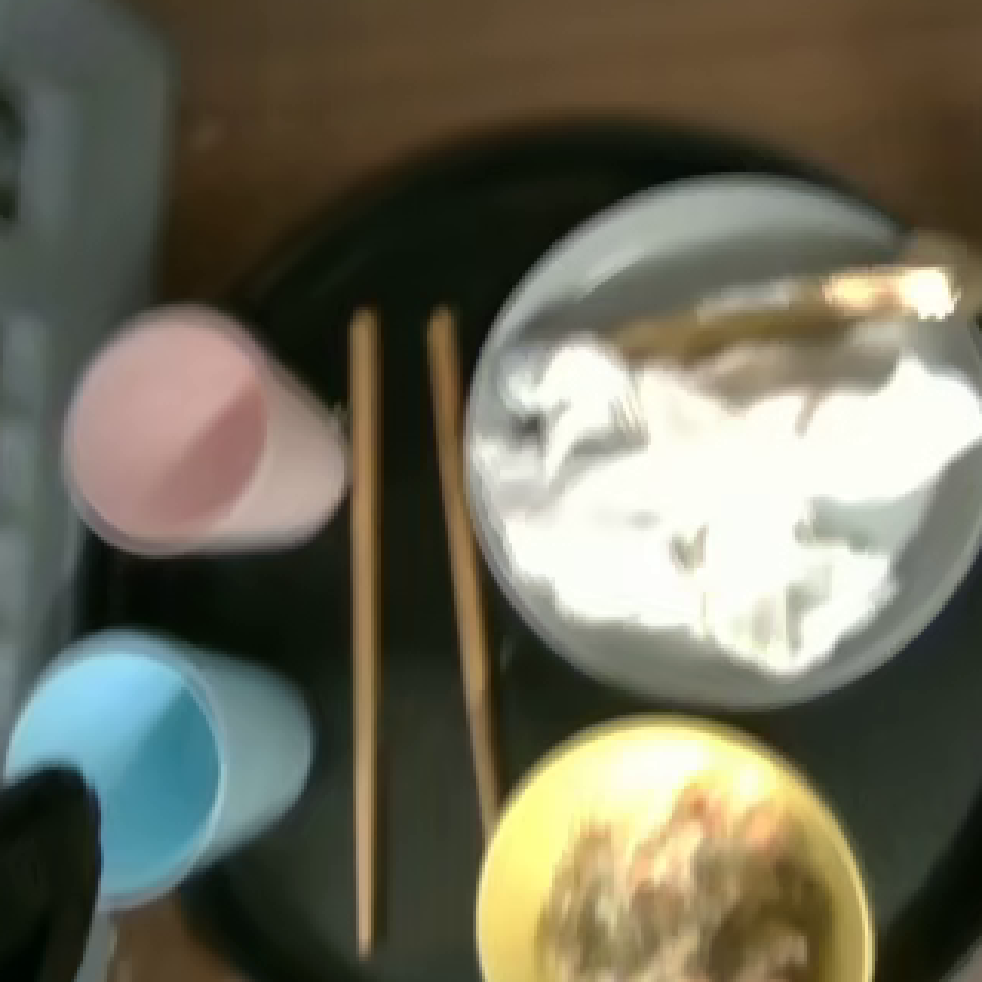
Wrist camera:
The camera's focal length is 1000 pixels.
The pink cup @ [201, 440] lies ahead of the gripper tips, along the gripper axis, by 252mm.
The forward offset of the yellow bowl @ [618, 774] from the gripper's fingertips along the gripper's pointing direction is 179mm.
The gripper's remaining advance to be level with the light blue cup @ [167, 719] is 205mm.
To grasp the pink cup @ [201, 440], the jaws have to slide left.
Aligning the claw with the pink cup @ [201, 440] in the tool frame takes 131mm left and 71mm down.
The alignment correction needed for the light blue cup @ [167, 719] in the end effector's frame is 141mm left and 157mm down.
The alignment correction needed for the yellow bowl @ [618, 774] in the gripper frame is 16mm right and 157mm down.
